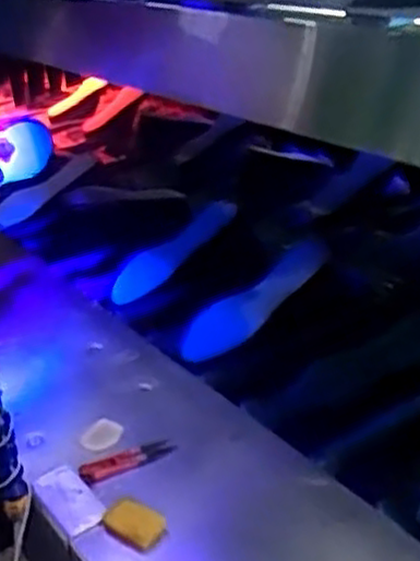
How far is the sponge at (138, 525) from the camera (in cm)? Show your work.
Edges: (107, 508), (161, 539)
Real size: about 5.5 cm
Size in the image = sqrt((161 - 107)^2 + (539 - 508)^2) = 62 px
Focal length: about 780 px
Distance from the camera = focal length * real size / size in the image = 780 * 5.5 / 62 = 69.2 cm
